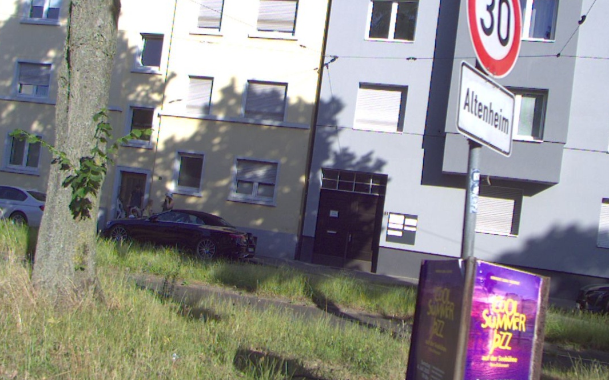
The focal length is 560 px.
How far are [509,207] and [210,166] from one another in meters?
11.0

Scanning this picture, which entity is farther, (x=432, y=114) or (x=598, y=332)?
(x=432, y=114)

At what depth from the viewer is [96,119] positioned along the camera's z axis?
5958mm

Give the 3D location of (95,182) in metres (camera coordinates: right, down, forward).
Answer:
(-1.89, -0.06, 5.16)

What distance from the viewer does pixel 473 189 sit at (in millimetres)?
19492

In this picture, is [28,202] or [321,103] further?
[321,103]

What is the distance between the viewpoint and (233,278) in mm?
11178

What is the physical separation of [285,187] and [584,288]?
10538 millimetres

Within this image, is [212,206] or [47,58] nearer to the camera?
[212,206]

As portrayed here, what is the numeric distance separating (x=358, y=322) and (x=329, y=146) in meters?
12.0

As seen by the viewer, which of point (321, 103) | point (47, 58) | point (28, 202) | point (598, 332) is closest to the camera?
point (598, 332)

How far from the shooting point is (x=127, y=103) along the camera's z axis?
23.0 metres

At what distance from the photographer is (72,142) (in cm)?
583

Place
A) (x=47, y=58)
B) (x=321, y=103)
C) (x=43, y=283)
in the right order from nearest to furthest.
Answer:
1. (x=43, y=283)
2. (x=321, y=103)
3. (x=47, y=58)

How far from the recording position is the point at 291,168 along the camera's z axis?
68.8ft

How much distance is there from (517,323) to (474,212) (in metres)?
17.4

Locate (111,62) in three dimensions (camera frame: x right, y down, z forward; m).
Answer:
(-2.02, -1.28, 6.03)

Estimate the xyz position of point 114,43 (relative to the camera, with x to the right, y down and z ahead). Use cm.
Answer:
(-200, -148, 606)

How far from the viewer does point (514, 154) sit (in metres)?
2.79

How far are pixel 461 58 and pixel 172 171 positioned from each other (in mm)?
20549

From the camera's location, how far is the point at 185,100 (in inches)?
878

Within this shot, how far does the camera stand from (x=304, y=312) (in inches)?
375

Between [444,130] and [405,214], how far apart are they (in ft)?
10.2
